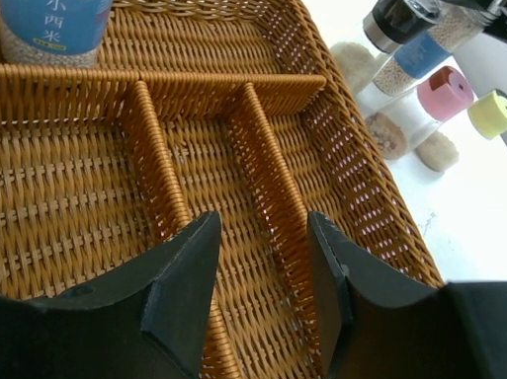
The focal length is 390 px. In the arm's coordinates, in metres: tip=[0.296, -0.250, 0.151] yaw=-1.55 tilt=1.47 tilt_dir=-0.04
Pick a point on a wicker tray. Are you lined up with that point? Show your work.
Wicker tray: pixel (265, 146)
Going straight down, the gripper lands at: (163, 298)
Error right in the image ≈ 0.046 m
Error up in the image ≈ 0.106 m
Image right, in the arm's axes = (cos(yaw), sin(yaw)) = (cos(-1.55), sin(-1.55)) = (0.021, -1.000)
Image up, in the arm's axes = (-sin(yaw), cos(yaw)) = (1.000, 0.021)
Move = error right × image right + error up × image up = 0.046 × (0.021, -1.000) + 0.106 × (1.000, 0.021) = (0.107, -0.044) m
Target = tip + move = (0.296, -0.250) + (0.107, -0.044) = (0.403, -0.294) m
Distance to move = √(0.107² + (-0.044)²) = 0.116 m
Lined up (within 0.02 m)? 0.116 ≥ 0.02, so no
